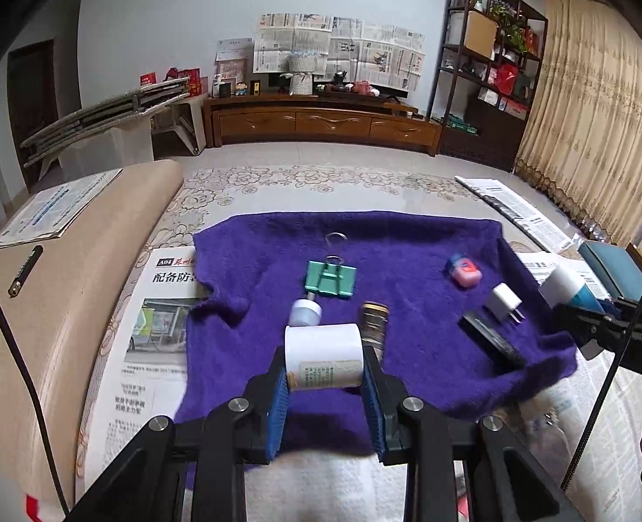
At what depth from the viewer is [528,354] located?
7.54 inches

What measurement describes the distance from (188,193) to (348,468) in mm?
415

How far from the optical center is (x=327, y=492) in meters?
0.120

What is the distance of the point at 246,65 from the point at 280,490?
7.970ft

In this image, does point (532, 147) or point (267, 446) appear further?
point (532, 147)

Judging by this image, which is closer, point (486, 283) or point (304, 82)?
point (486, 283)

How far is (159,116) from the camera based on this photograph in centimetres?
148.4

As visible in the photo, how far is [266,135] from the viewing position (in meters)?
1.825

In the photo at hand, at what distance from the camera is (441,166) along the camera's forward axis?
1.864 meters

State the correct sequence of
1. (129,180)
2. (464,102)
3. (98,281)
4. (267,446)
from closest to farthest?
(267,446), (98,281), (129,180), (464,102)

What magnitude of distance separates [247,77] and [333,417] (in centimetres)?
226.6

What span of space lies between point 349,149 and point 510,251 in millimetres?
1772

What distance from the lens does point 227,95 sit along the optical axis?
1618 mm

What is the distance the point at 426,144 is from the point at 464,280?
6.878 feet

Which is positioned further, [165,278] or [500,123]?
[500,123]

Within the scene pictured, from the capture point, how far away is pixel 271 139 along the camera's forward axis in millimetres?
1861

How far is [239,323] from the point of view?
0.206 metres

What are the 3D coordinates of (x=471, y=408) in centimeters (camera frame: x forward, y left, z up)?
(14.1, -10.2, -9.7)

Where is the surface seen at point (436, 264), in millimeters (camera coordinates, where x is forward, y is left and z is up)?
(282, -130, -2)

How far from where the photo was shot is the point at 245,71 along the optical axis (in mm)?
1735

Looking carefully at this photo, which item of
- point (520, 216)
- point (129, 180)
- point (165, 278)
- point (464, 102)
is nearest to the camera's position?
point (165, 278)

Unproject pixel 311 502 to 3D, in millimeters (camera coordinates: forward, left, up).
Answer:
(113, 7, -145)

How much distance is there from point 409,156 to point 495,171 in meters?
1.003
